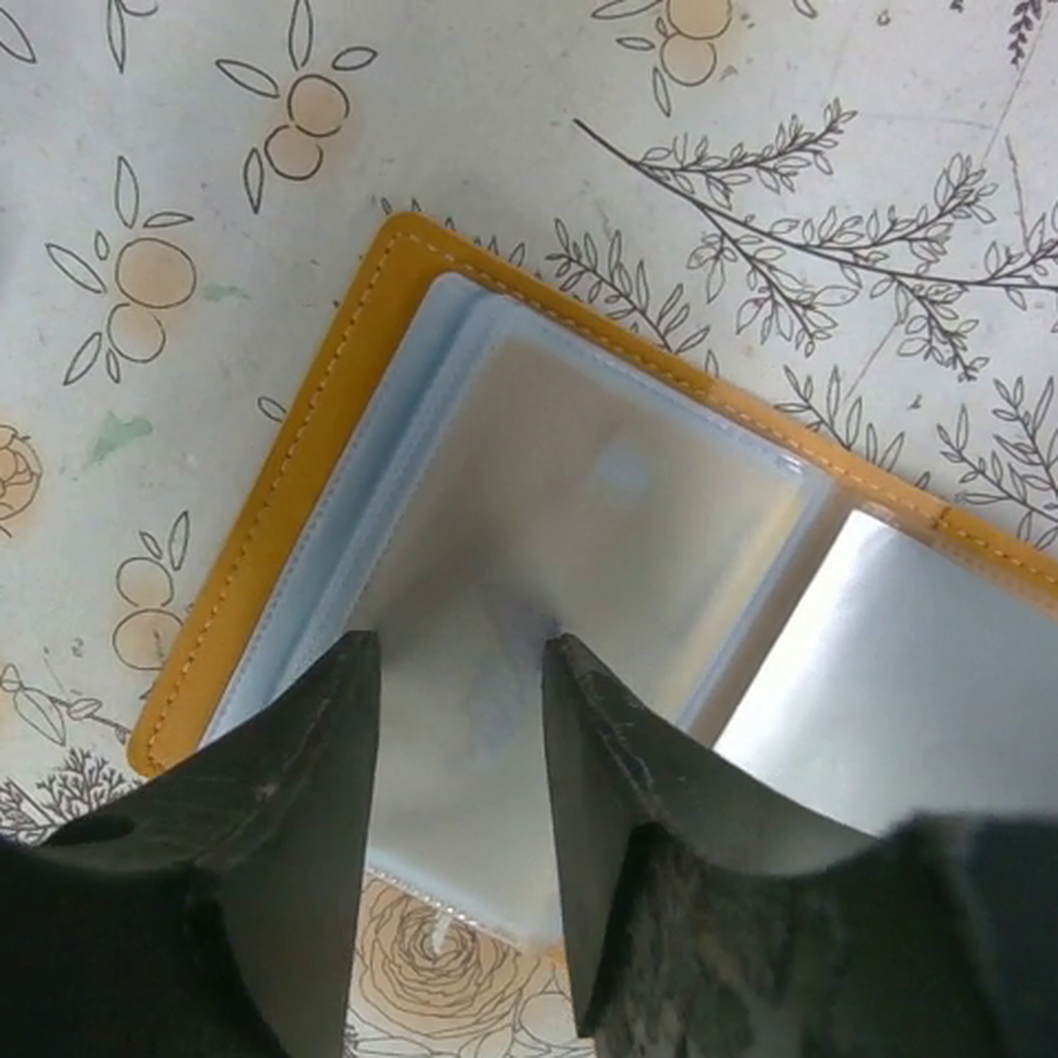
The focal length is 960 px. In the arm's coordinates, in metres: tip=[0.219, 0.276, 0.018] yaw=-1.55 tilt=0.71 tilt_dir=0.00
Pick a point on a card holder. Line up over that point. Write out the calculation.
Card holder: pixel (523, 486)
Going straight down, the gripper lands at: (460, 642)
Offset right in the image ≈ 0.011 m
Offset up in the image ≈ 0.026 m
Image right, in the arm's axes = (cos(yaw), sin(yaw)) = (cos(-1.55), sin(-1.55)) = (0.021, -1.000)
Image up, in the arm's axes = (-sin(yaw), cos(yaw)) = (1.000, 0.021)
Move = offset right * image right + offset up * image up = 0.011 * (0.021, -1.000) + 0.026 * (1.000, 0.021) = (0.026, -0.010) m
Goal = tip + move = (0.219, 0.276) + (0.026, -0.010) = (0.245, 0.266) m
Length of the move = sqrt(0.026^2 + (-0.010)^2) = 0.028 m
Lined up before moving (within 0.02 m)? 0.028 >= 0.02, so no
